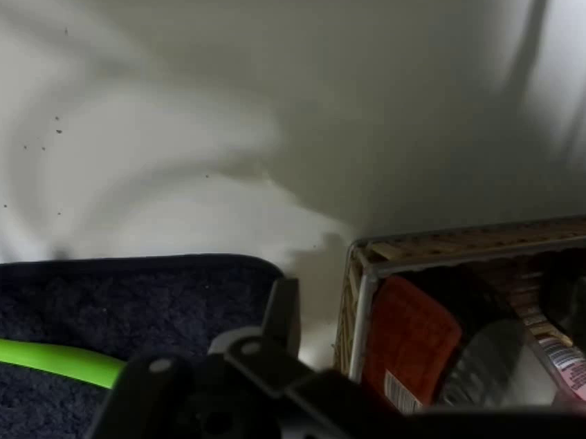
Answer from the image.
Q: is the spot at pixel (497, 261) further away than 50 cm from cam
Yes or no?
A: No.
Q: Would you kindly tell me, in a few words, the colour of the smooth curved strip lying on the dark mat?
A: Bright lime green
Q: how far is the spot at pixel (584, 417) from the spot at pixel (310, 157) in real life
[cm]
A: 19.7
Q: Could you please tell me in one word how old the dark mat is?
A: Unknown
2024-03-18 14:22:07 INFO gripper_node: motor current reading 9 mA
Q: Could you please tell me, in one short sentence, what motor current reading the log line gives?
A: The motor current reading is 9 mA.
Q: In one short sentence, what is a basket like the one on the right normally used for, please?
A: It is normally used for holding and storing items.
